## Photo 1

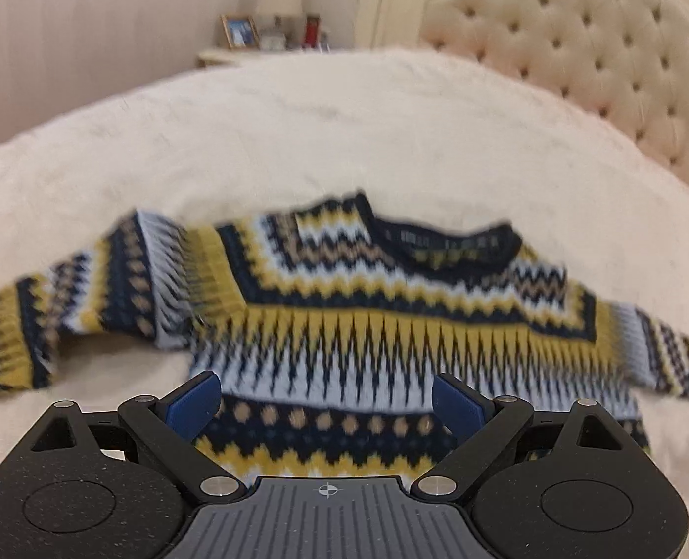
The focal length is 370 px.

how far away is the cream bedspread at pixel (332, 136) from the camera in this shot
437 mm
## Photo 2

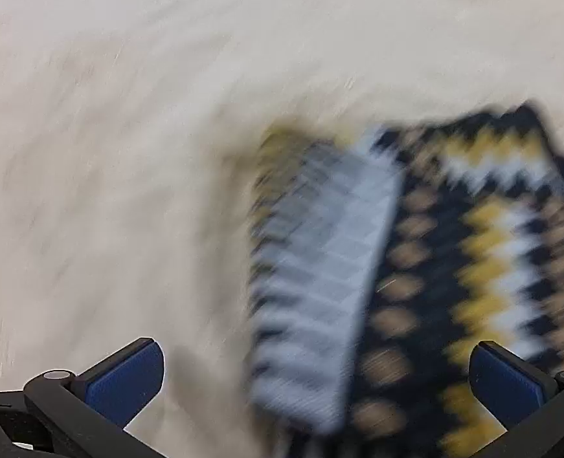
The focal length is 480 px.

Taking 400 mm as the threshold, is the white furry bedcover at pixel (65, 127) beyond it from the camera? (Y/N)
N
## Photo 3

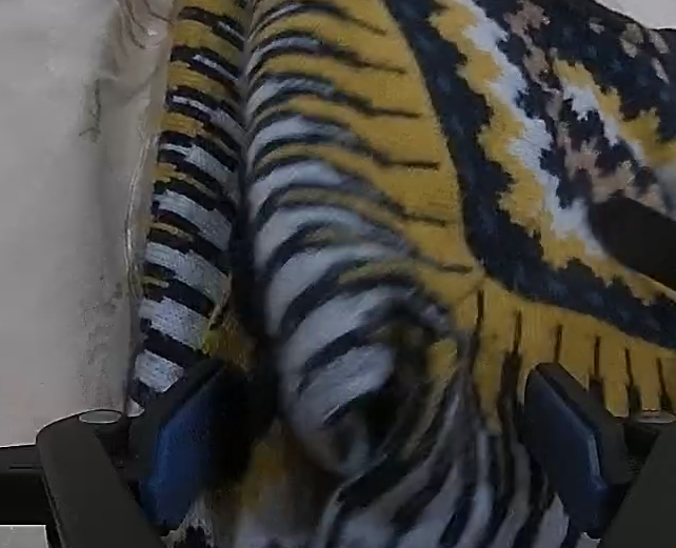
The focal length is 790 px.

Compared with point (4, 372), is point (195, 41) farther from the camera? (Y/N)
Y
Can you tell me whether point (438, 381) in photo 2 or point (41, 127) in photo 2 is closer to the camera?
Point (438, 381) in photo 2
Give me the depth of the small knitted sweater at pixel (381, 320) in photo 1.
265 mm
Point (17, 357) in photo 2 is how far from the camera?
135 mm
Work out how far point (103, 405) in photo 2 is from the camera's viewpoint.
99 mm
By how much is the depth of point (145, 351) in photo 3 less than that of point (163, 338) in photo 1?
60 mm
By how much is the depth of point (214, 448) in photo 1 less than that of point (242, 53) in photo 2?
68 mm
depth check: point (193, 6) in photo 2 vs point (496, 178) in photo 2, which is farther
Point (193, 6) in photo 2
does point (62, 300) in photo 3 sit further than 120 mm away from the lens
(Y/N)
Y
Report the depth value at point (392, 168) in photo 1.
398 mm
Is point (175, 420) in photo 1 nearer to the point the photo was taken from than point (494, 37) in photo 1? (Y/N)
Y
